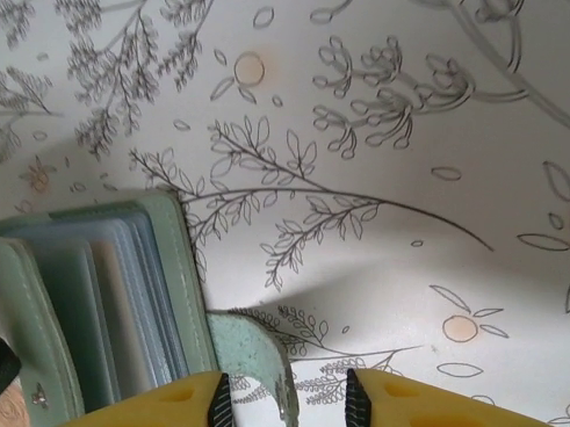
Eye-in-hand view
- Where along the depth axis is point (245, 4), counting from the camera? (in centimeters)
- 12 centimeters
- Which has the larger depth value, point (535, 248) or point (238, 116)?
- point (238, 116)
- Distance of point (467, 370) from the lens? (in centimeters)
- 12 centimeters
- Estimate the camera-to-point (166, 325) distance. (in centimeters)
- 15 centimeters
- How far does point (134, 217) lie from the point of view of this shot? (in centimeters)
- 14 centimeters
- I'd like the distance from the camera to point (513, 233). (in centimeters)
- 11 centimeters
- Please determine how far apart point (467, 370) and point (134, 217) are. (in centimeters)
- 11 centimeters
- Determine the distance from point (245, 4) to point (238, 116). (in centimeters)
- 3 centimeters
